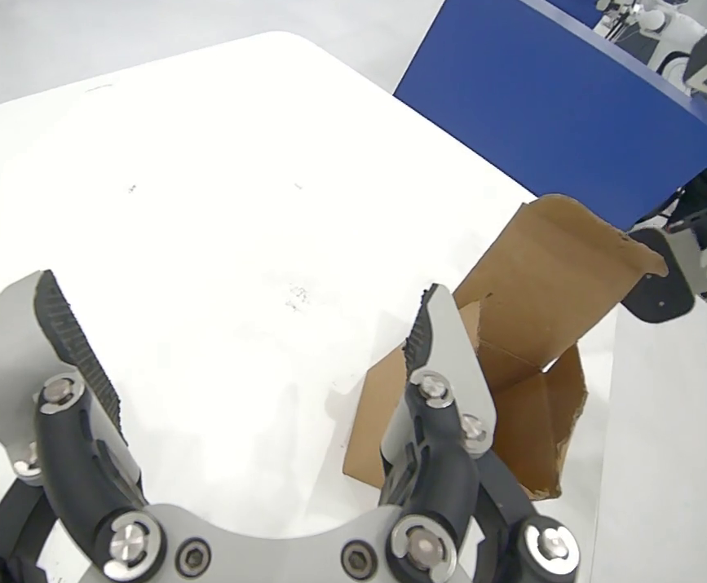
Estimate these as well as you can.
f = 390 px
The camera sees point (13, 15) at a depth of 1305mm.
Relative to the camera, point (148, 108) sits at a depth of 358mm.
The distance from point (148, 108) to point (570, 309) is 396mm.
